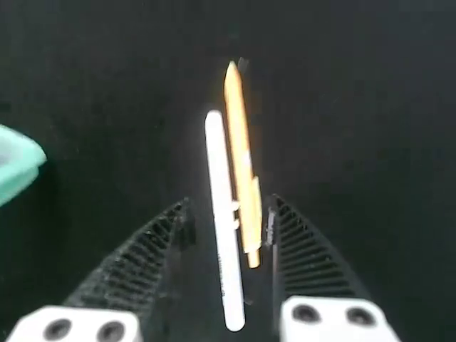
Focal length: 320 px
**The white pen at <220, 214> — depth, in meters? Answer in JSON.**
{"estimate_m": 0.214}

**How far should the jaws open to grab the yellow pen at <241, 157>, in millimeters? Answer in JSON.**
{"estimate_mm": 13}

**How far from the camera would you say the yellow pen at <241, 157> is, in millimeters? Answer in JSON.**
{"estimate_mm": 224}

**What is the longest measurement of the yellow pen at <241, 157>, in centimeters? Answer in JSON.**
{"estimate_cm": 14.7}

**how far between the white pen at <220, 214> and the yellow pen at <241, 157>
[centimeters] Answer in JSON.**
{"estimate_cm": 4.2}

